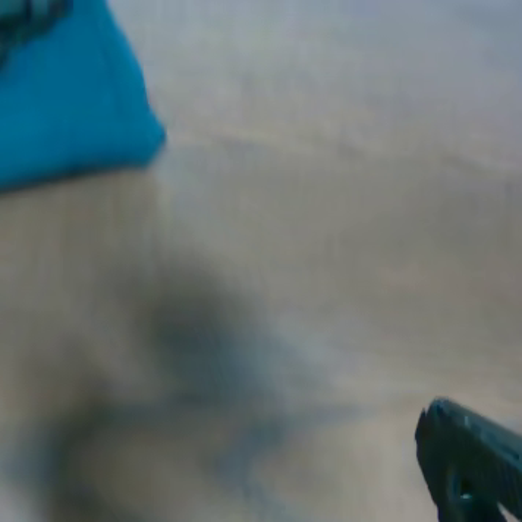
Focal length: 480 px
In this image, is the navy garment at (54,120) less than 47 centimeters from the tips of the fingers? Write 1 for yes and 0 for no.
1
